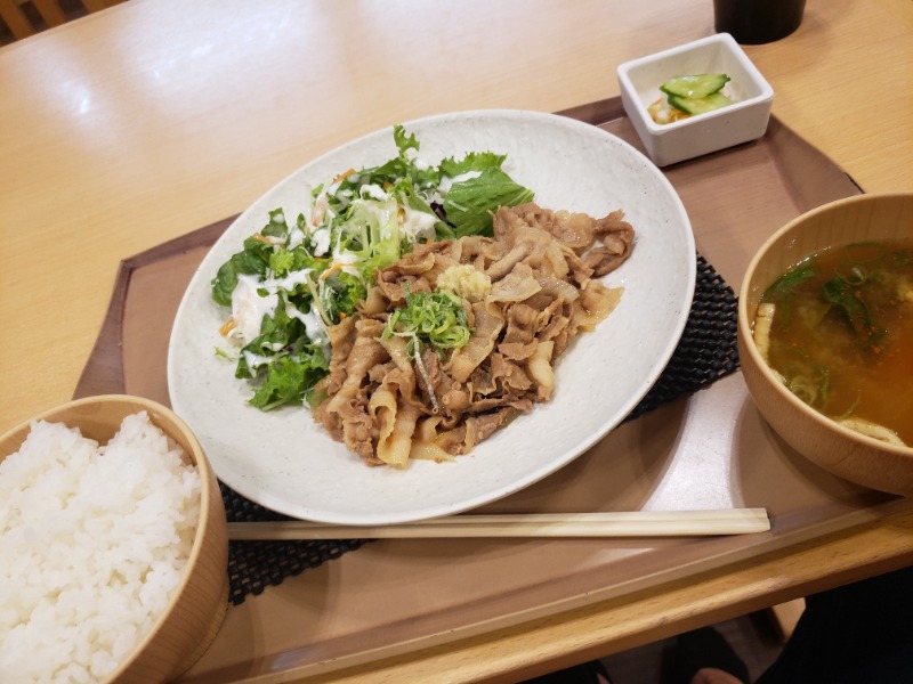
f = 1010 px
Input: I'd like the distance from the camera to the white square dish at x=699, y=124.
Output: 49.3 cm
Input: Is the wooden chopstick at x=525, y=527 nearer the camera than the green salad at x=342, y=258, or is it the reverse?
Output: the wooden chopstick
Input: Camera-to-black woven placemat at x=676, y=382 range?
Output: 42.3 cm
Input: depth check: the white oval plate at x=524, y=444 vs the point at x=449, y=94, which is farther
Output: the point at x=449, y=94
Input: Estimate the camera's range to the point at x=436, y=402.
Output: 43.6 cm
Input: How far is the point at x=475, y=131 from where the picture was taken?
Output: 52.8 cm
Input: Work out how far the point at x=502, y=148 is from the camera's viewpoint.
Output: 52.2 cm
